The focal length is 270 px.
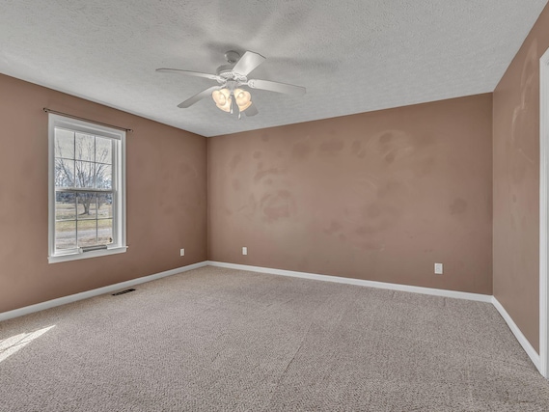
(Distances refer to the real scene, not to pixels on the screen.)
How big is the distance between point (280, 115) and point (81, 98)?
2550mm

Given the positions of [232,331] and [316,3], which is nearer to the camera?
[316,3]

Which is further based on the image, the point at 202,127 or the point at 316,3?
the point at 202,127

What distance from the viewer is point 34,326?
264cm

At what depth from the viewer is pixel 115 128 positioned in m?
3.77

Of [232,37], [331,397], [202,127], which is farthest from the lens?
[202,127]

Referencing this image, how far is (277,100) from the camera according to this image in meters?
3.43

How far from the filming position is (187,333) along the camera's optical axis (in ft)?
8.14

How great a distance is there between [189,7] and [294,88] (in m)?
0.93

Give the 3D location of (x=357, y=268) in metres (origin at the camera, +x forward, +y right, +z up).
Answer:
(3.94, 1.21, -0.91)

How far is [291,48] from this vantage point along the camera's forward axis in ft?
7.45

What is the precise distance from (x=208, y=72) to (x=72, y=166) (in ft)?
7.02

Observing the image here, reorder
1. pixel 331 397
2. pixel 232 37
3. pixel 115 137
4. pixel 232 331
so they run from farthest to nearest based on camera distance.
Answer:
pixel 115 137 → pixel 232 331 → pixel 232 37 → pixel 331 397

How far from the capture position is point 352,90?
314cm

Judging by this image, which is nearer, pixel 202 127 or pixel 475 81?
pixel 475 81

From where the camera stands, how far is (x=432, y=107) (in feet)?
11.4

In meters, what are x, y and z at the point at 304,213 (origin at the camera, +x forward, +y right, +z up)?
(4.36, 0.48, -0.12)

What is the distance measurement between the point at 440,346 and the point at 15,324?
390 centimetres

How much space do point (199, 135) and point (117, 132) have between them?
154 cm

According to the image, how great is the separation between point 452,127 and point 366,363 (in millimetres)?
2962

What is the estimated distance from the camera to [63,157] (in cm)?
330

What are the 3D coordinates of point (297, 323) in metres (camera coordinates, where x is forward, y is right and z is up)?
(2.66, 0.23, -1.15)

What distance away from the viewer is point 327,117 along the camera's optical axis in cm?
411
